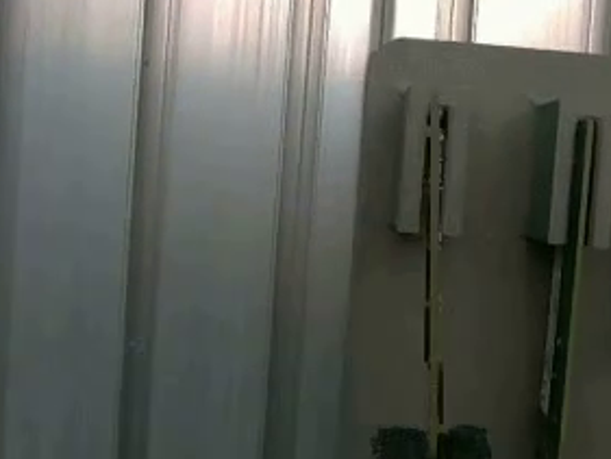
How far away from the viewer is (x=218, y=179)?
234 mm

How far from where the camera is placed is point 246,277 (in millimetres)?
235

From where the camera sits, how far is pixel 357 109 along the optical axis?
9.04 inches

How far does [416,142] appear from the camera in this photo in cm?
20.3

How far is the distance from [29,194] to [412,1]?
0.378 ft

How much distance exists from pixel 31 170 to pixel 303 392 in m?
0.094

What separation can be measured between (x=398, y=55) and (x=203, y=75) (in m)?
0.053

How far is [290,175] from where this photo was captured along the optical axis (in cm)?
23.4

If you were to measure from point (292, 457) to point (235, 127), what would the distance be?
9.1 cm

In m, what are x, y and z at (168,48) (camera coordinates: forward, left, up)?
(0.234, 0.037, 0.049)

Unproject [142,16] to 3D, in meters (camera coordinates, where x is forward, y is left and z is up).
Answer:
(0.232, 0.043, 0.057)

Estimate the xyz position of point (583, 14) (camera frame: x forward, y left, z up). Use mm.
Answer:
(226, -76, 59)

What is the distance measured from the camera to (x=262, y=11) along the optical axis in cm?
23.1

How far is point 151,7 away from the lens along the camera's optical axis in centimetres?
23.4

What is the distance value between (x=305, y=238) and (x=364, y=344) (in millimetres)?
33

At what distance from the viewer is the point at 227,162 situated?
0.233 metres

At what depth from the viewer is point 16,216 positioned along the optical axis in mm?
237

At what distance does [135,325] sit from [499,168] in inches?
4.17
